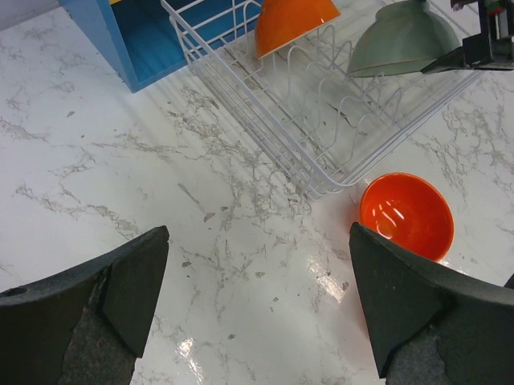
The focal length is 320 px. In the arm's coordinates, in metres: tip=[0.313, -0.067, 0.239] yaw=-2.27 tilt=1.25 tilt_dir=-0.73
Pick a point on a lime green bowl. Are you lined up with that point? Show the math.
Lime green bowl: at (407, 36)
Going straight down, the gripper lands at: (243, 282)
Error right in the picture ≈ 0.147 m
Error up in the picture ≈ 0.212 m
Picture right, in the arm's axes = (cos(yaw), sin(yaw)) = (cos(-2.27), sin(-2.27)) = (-0.644, -0.765)
Picture up, in the arm's axes = (-sin(yaw), cos(yaw)) = (0.765, -0.644)
Move = error right × picture right + error up × picture up = 0.147 × (-0.644, -0.765) + 0.212 × (0.765, -0.644) = (0.068, -0.249) m
New position = tip + move = (0.313, -0.067) + (0.068, -0.249) = (0.381, -0.316) m
Distance to move = √(0.068² + (-0.249)²) = 0.258 m
Lined up (within 0.02 m)? 0.258 ≥ 0.02, so no
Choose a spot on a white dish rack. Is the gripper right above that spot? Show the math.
White dish rack: at (325, 124)
Going straight down, the gripper lands at: (243, 282)
Error right in the picture ≈ 0.113 m
Error up in the picture ≈ 0.218 m
Picture right, in the arm's axes = (cos(yaw), sin(yaw)) = (cos(-2.27), sin(-2.27)) = (-0.644, -0.765)
Picture up, in the arm's axes = (-sin(yaw), cos(yaw)) = (0.765, -0.644)
Move = error right × picture right + error up × picture up = 0.113 × (-0.644, -0.765) + 0.218 × (0.765, -0.644) = (0.094, -0.227) m
New position = tip + move = (0.313, -0.067) + (0.094, -0.227) = (0.407, -0.294) m
Distance to move = √(0.094² + (-0.227)²) = 0.246 m
Lined up (within 0.02 m)? 0.246 ≥ 0.02, so no
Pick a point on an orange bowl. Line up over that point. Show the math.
Orange bowl: at (402, 208)
Going straight down, the gripper lands at: (243, 282)
Error right in the picture ≈ 0.196 m
Error up in the picture ≈ 0.088 m
Picture right, in the arm's axes = (cos(yaw), sin(yaw)) = (cos(-2.27), sin(-2.27)) = (-0.644, -0.765)
Picture up, in the arm's axes = (-sin(yaw), cos(yaw)) = (0.765, -0.644)
Move = error right × picture right + error up × picture up = 0.196 × (-0.644, -0.765) + 0.088 × (0.765, -0.644) = (-0.059, -0.207) m
New position = tip + move = (0.313, -0.067) + (-0.059, -0.207) = (0.254, -0.274) m
Distance to move = √((-0.059)² + (-0.207)²) = 0.215 m
Lined up already (within 0.02 m)? 0.215 ≥ 0.02, so no
